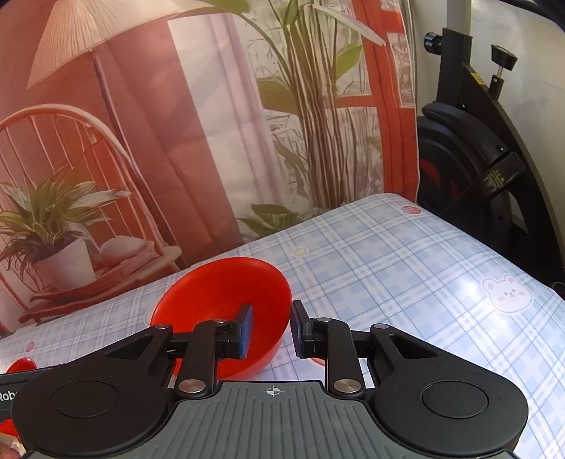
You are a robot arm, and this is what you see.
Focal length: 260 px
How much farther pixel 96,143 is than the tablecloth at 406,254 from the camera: 4.8 cm.
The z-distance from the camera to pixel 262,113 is 35.7 cm.
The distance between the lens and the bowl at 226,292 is 23.6 cm.
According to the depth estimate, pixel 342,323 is 9.6 cm from the camera.
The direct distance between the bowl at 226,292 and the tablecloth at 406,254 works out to 18.7 cm.
